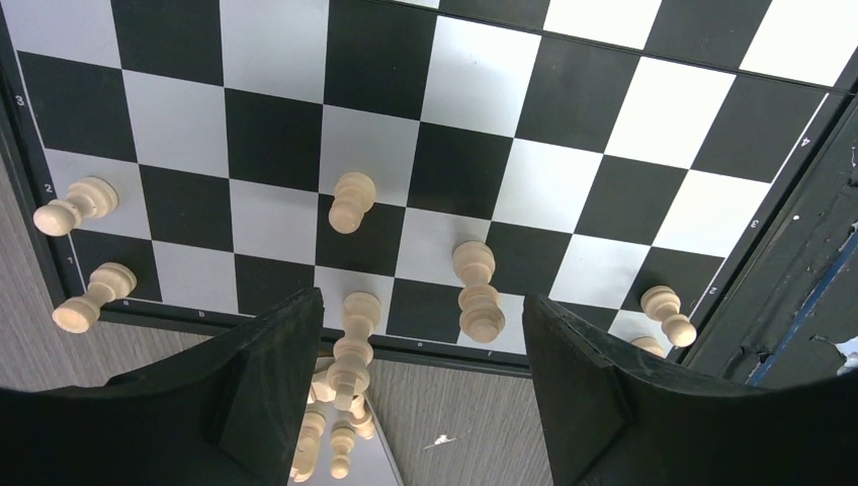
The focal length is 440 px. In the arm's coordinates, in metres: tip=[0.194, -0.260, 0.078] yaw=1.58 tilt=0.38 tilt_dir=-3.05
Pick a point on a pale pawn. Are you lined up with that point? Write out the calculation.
Pale pawn: at (90, 201)
Spot straight below the gripper: (424, 240)
Error right in the picture ~ -0.130 m
Error up in the picture ~ 0.021 m
Picture right, in the arm's axes = (cos(yaw), sin(yaw)) = (cos(1.58), sin(1.58)) = (-0.009, 1.000)
Picture up, in the arm's axes = (-sin(yaw), cos(yaw)) = (-1.000, -0.009)
Move = error right * picture right + error up * picture up = -0.130 * (-0.009, 1.000) + 0.021 * (-1.000, -0.009) = (-0.020, -0.130) m
Goal = tip + move = (0.194, -0.260) + (-0.020, -0.130) = (0.174, -0.390) m
Distance to move = sqrt((-0.020)**2 + (-0.130)**2) = 0.132 m
Lined up (within 0.02 m)? 0.132 >= 0.02, so no
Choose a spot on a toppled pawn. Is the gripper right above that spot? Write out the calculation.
Toppled pawn: at (355, 186)
Spot straight below the gripper: (424, 240)
Error right in the picture ~ -0.025 m
Error up in the picture ~ 0.028 m
Picture right, in the arm's axes = (cos(yaw), sin(yaw)) = (cos(1.58), sin(1.58)) = (-0.009, 1.000)
Picture up, in the arm's axes = (-sin(yaw), cos(yaw)) = (-1.000, -0.009)
Move = error right * picture right + error up * picture up = -0.025 * (-0.009, 1.000) + 0.028 * (-1.000, -0.009) = (-0.028, -0.025) m
Goal = tip + move = (0.194, -0.260) + (-0.028, -0.025) = (0.166, -0.285) m
Distance to move = sqrt((-0.028)**2 + (-0.025)**2) = 0.038 m
Lined up (within 0.02 m)? 0.038 >= 0.02, so no
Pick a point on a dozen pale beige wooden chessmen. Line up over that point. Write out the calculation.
Dozen pale beige wooden chessmen: at (481, 319)
Spot straight below the gripper: (424, 240)
Error right in the picture ~ 0.022 m
Error up in the picture ~ -0.007 m
Picture right, in the arm's axes = (cos(yaw), sin(yaw)) = (cos(1.58), sin(1.58)) = (-0.009, 1.000)
Picture up, in the arm's axes = (-sin(yaw), cos(yaw)) = (-1.000, -0.009)
Move = error right * picture right + error up * picture up = 0.022 * (-0.009, 1.000) + (-0.007) * (-1.000, -0.009) = (0.007, 0.022) m
Goal = tip + move = (0.194, -0.260) + (0.007, 0.022) = (0.201, -0.238) m
Distance to move = sqrt(0.007**2 + 0.022**2) = 0.023 m
Lined up before the move (within 0.02 m)? 0.023 >= 0.02, so no
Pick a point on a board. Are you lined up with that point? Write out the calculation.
Board: at (573, 136)
Spot straight below the gripper: (424, 240)
Error right in the picture ~ 0.056 m
Error up in the picture ~ 0.045 m
Picture right, in the arm's axes = (cos(yaw), sin(yaw)) = (cos(1.58), sin(1.58)) = (-0.009, 1.000)
Picture up, in the arm's axes = (-sin(yaw), cos(yaw)) = (-1.000, -0.009)
Move = error right * picture right + error up * picture up = 0.056 * (-0.009, 1.000) + 0.045 * (-1.000, -0.009) = (-0.046, 0.056) m
Goal = tip + move = (0.194, -0.260) + (-0.046, 0.056) = (0.148, -0.204) m
Distance to move = sqrt((-0.046)**2 + 0.056**2) = 0.072 m
Lined up (within 0.02 m)? 0.072 >= 0.02, so no
